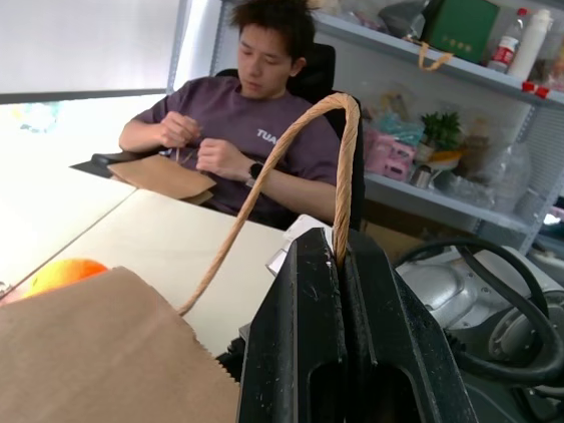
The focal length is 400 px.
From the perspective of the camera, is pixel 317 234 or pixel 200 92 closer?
pixel 317 234

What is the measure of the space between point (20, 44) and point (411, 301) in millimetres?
1141

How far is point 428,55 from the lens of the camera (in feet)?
4.116

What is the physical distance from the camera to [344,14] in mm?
1317

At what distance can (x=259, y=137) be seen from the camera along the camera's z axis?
36.81 inches

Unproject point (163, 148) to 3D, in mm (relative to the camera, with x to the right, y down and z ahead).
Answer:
(-279, -149, 943)

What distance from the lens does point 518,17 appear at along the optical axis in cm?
124.3

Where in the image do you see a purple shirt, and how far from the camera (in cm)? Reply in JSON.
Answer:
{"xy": [259, 136], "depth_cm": 93.5}

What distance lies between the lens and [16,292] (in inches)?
13.97

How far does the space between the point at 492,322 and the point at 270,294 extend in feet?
0.749

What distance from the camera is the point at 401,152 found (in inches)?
56.01

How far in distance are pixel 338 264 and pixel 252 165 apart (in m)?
0.817

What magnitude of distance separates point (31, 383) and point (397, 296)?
16.4 centimetres

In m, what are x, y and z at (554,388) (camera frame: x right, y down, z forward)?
(0.180, 0.117, 0.254)

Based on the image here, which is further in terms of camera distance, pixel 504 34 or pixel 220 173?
pixel 504 34

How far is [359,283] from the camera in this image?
0.071 meters

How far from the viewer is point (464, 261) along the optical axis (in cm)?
25.4

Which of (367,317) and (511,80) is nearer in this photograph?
(367,317)
